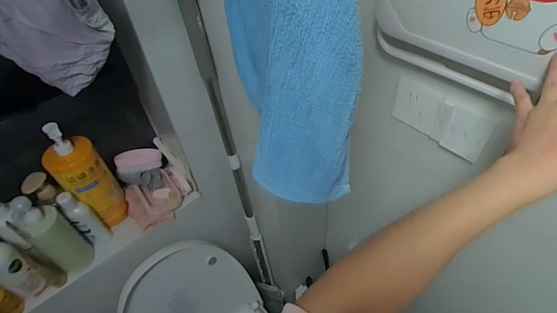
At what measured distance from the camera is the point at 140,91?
801 mm

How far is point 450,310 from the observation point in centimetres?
108.8

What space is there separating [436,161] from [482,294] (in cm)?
66.0

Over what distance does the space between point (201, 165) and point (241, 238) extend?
375 millimetres

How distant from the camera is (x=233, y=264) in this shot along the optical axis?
1037 millimetres

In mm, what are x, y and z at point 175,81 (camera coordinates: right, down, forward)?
(-216, -157, 693)

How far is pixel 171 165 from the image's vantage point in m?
0.93

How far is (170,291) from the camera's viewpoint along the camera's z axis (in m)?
0.91

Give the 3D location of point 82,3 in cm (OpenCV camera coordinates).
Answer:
(-27.5, -21.6, 46.4)

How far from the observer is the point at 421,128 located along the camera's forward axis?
0.60 metres

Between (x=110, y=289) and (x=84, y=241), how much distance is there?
156 mm

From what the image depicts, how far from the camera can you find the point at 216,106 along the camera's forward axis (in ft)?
2.43

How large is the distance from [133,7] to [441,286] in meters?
1.18

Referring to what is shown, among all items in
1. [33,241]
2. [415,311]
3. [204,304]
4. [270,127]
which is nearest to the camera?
[270,127]

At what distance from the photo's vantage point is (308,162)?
261 mm

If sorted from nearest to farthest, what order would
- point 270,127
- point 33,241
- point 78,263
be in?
point 270,127 < point 33,241 < point 78,263

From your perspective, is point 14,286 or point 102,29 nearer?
point 102,29

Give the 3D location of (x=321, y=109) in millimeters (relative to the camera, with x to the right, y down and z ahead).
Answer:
(28, -31, 217)

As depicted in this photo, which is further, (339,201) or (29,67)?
(339,201)

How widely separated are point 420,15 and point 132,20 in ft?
1.52

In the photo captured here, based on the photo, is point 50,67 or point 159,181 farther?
point 159,181

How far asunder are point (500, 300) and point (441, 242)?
0.92 m

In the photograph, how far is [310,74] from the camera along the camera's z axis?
205 millimetres
